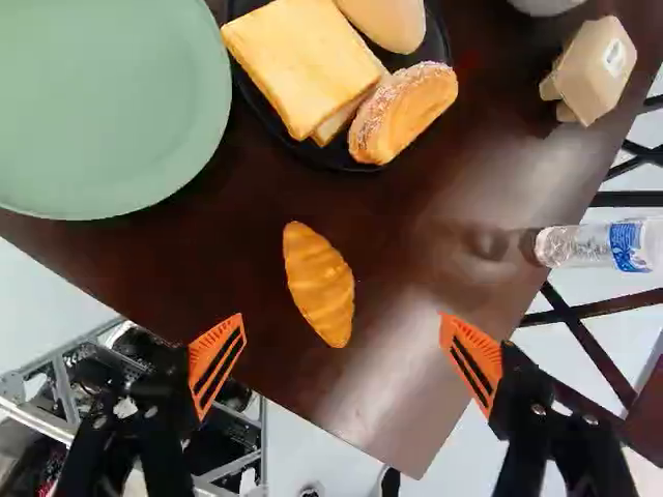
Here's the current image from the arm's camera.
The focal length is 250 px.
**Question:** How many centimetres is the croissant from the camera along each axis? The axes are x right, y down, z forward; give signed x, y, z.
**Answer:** (-2.2, 2.6, 24.2)

